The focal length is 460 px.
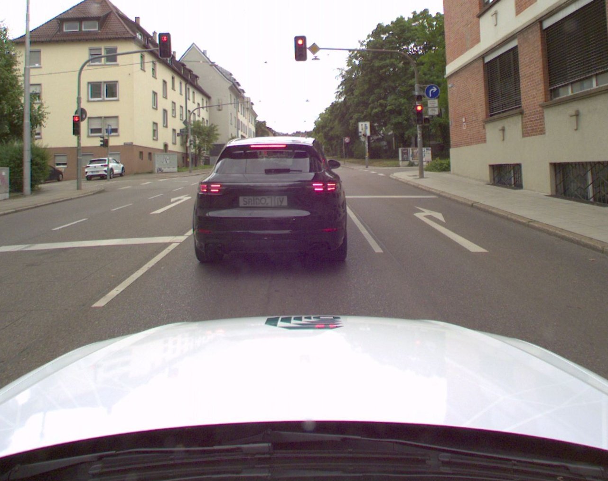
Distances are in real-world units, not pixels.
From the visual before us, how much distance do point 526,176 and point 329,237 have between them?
10.0 metres

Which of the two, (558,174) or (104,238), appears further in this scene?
(558,174)

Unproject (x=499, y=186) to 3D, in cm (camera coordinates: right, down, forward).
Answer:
(604, -168, 1435)

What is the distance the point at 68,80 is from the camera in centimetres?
3559

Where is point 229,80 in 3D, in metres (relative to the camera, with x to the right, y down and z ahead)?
(-11.13, -23.43, 65.36)

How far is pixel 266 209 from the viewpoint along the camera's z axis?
17.7 feet

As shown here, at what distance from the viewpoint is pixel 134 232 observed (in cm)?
864

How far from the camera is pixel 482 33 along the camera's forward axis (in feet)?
49.0

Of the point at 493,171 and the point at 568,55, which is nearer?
the point at 568,55

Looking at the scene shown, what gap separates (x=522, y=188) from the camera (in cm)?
1344

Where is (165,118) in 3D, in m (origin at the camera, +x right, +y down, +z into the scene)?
(-14.16, -12.18, 45.18)

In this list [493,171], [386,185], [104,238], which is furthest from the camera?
[386,185]

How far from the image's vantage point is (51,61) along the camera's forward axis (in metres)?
35.4

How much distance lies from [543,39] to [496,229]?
643 centimetres

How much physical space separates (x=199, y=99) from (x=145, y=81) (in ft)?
70.7

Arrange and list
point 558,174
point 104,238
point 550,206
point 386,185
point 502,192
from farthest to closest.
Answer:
point 386,185, point 502,192, point 558,174, point 550,206, point 104,238

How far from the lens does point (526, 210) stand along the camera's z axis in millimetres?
9725

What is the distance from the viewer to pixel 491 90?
1530 centimetres

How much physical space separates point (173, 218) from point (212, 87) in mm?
60653

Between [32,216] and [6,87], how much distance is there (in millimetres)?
10912

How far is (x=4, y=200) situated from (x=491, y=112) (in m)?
16.9

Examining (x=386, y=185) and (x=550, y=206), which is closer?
(x=550, y=206)

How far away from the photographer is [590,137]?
10.1 metres
